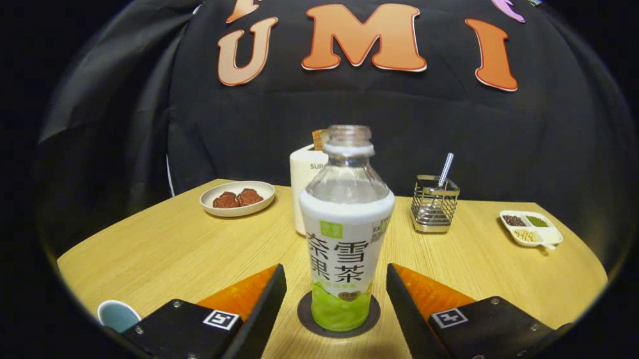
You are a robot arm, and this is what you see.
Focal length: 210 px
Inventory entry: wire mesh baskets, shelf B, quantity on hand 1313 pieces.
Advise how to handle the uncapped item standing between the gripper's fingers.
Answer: Keep it upright and grip gently.
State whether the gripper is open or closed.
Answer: The gripper is open.
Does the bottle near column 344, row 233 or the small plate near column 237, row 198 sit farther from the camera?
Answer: small plate
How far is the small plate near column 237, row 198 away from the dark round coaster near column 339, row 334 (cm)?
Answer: 41
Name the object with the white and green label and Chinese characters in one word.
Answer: Bottle
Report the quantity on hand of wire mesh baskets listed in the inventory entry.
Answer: 1313 pieces
